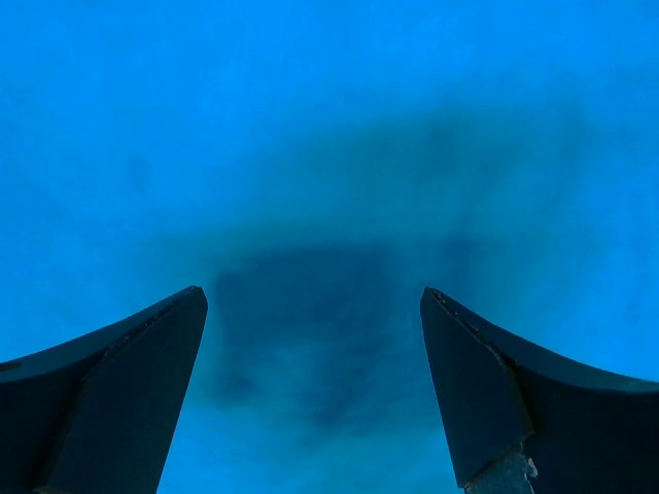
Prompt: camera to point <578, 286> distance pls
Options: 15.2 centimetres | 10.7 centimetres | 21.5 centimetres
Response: 15.2 centimetres

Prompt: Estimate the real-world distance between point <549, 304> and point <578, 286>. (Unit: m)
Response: 0.012 metres

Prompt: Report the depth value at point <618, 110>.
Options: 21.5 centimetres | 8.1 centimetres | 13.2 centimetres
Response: 13.2 centimetres

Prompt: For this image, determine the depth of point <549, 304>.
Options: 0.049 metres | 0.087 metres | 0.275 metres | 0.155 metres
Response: 0.155 metres

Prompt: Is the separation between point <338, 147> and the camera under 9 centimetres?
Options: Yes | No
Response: No

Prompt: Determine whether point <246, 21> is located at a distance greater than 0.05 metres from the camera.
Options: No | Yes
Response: Yes

